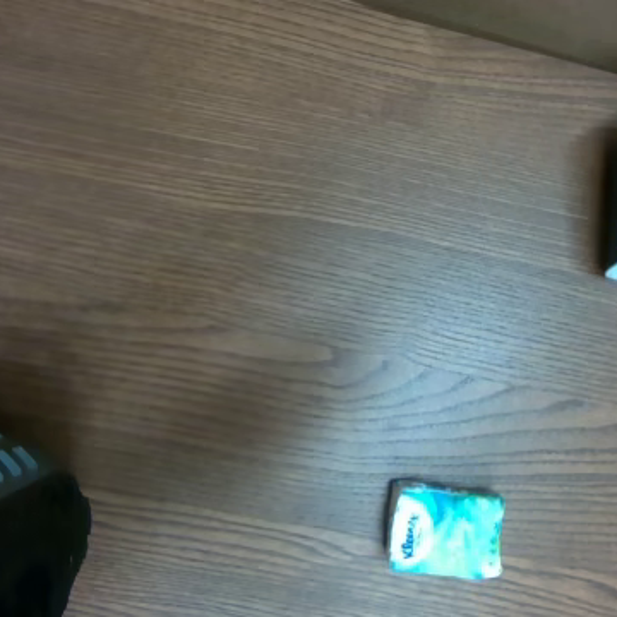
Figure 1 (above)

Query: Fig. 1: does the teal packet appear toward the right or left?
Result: right
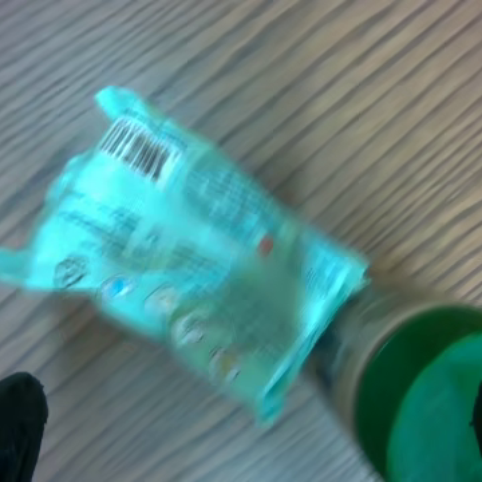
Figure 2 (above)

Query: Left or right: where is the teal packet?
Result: left
